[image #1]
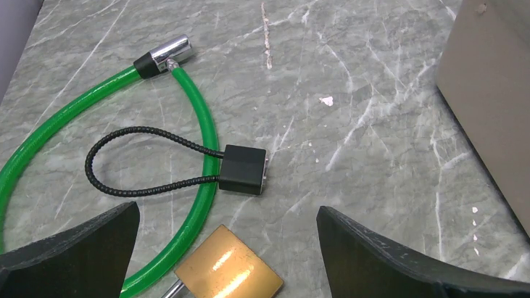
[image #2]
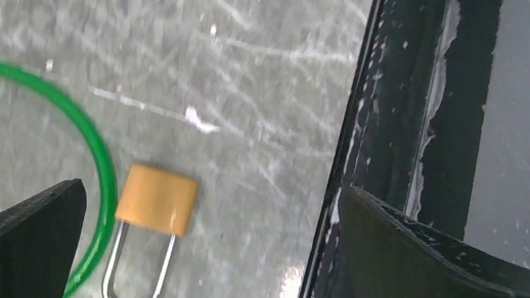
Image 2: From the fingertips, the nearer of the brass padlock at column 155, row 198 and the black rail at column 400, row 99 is the brass padlock.
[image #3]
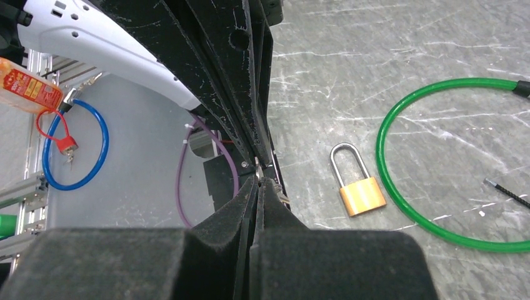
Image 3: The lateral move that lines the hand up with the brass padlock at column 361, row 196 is 14.1 centimetres to the right.
